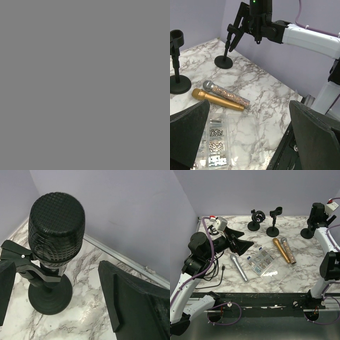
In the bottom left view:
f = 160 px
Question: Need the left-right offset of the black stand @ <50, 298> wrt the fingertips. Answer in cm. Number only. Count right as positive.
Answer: -2.4

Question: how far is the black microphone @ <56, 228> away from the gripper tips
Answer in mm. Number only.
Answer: 61

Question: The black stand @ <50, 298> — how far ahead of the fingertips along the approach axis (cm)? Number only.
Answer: 6.3

